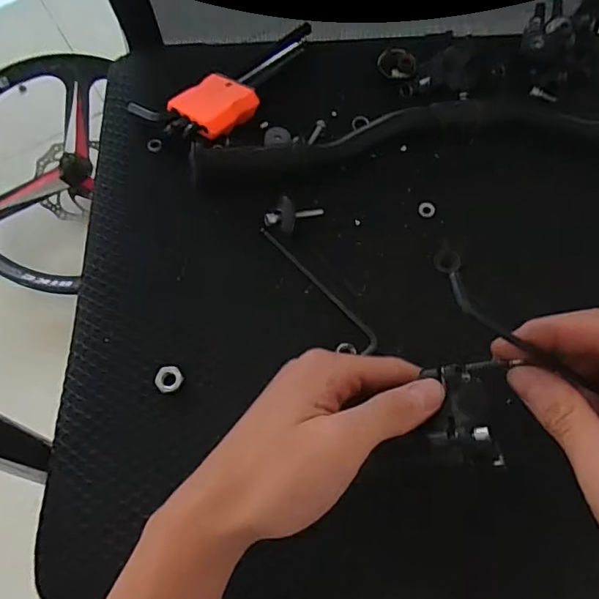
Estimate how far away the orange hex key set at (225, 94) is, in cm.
41.3
